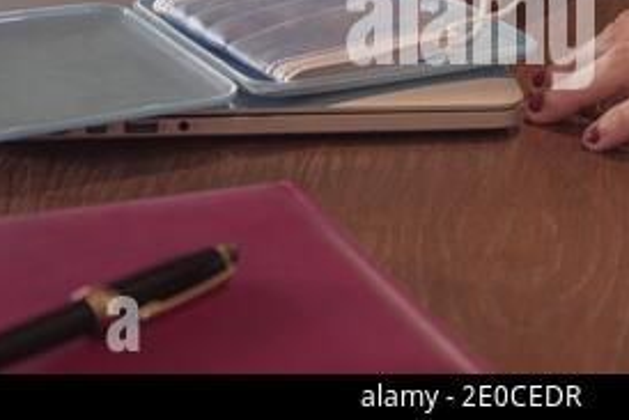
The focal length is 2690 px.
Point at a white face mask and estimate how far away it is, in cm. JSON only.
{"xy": [301, 19], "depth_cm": 130.4}
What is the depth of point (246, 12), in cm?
131.1
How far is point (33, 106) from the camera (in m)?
1.217
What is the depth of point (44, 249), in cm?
108.9
